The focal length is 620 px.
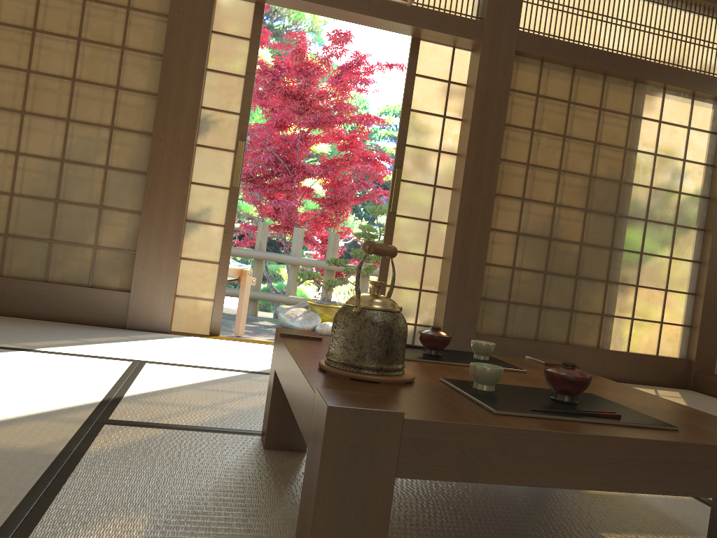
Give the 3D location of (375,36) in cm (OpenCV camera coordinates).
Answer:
(29, -397, 1061)

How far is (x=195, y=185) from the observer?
13.4 feet

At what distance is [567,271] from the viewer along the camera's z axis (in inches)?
179

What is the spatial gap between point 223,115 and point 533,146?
7.16ft

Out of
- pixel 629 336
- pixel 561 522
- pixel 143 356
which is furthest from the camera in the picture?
pixel 629 336

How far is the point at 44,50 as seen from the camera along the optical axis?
3.77 m

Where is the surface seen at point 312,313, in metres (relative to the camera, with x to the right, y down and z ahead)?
(-0.44, 0.43, 6.00)

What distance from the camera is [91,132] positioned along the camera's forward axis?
3.84m

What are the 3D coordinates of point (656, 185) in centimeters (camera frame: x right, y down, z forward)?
(225, -63, 469)

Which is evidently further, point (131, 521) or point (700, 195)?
point (700, 195)

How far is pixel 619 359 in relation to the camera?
462 centimetres

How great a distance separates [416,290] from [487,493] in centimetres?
274

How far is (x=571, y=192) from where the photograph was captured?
454cm

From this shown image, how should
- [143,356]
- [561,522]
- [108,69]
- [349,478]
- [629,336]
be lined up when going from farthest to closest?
[629,336], [108,69], [143,356], [561,522], [349,478]

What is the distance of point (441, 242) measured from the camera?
446 cm

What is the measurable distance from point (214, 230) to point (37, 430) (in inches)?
98.1

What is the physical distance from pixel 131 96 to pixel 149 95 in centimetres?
11

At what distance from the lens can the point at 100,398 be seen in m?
2.16

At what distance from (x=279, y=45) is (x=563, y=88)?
13.8ft

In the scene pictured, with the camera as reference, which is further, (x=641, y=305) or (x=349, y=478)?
(x=641, y=305)

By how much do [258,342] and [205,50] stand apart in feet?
6.18

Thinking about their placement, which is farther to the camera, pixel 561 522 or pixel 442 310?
pixel 442 310

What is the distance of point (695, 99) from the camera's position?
4740mm
